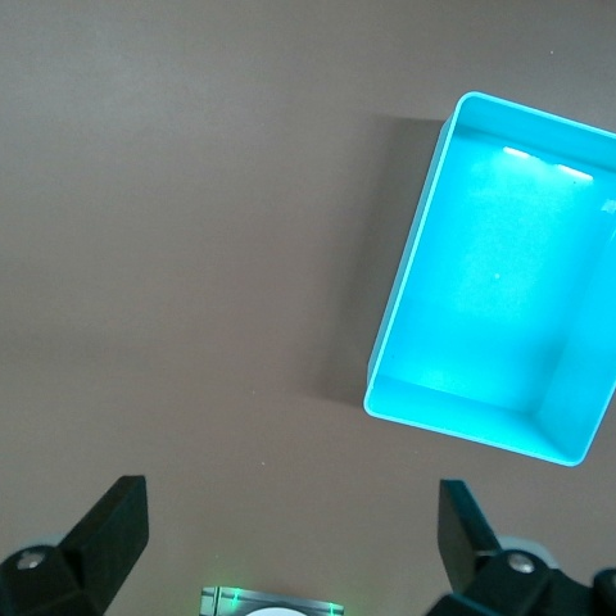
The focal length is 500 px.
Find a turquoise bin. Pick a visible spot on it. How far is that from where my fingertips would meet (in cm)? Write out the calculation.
Where the fingertips would meet: at (297, 490), depth ~ 16.4 cm
Turquoise bin: at (551, 221), depth ~ 55.6 cm
Forward = object depth - fingertip depth = 55.6 - 16.4 = 39.2 cm
Right of the fingertips ~ 25.9 cm
Down from the fingertips ~ -15.9 cm
Total distance = sqrt(forward**2 + right**2 + down**2) = sqrt(39.2**2 + 25.9**2 + (-15.9)**2) = 49.6 cm
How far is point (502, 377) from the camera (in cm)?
59.9
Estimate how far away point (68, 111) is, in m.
0.534
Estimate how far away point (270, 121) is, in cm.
53.6
